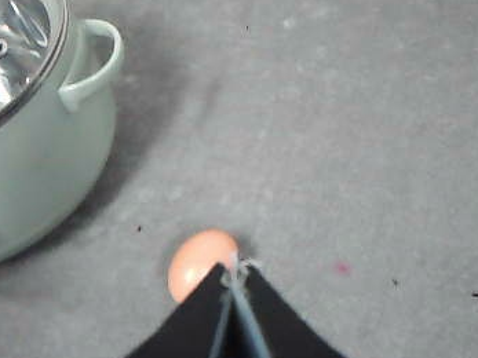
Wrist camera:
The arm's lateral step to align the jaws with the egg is 0.022 m to the left.
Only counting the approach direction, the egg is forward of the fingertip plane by 0.269 m.
